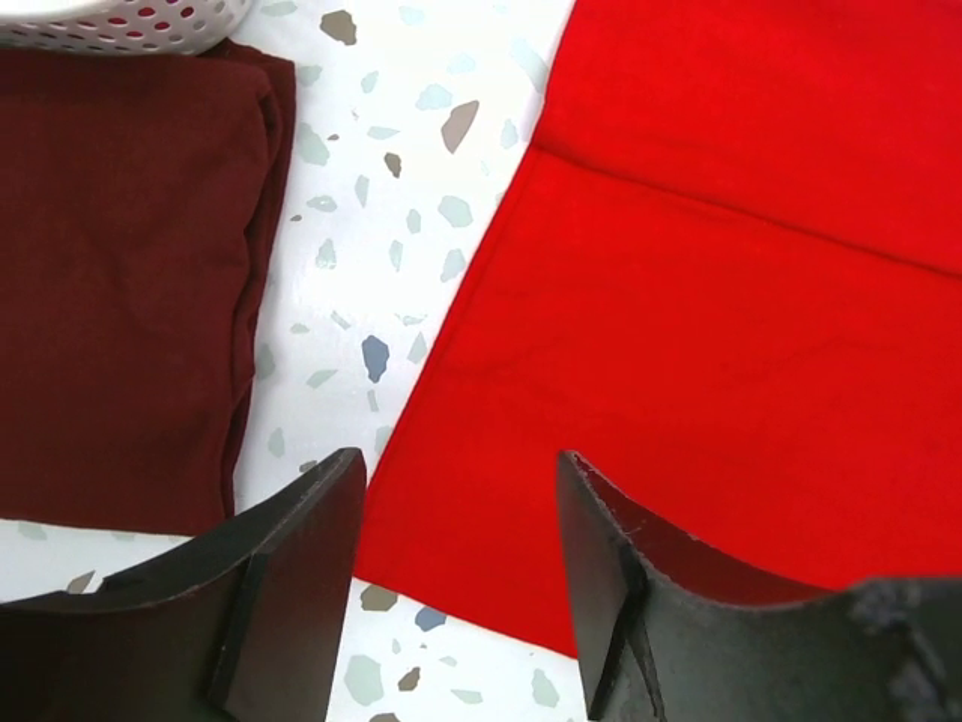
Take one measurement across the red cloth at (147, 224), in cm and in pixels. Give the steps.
Physical span ≈ 20.7 cm
Edges: (147, 57), (147, 530)
Apparent span = 530 - 57 = 473 px
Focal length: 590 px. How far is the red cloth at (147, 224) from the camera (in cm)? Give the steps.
Depth = focal length × physical span / apparent span = 590 × 20.7 / 473 = 25.8 cm
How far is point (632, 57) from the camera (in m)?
0.276
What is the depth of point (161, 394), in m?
0.254
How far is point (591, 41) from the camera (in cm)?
27.5
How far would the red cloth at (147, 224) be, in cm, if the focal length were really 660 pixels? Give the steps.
Depth = focal length × physical span / apparent span = 660 × 20.7 / 473 = 28.9 cm
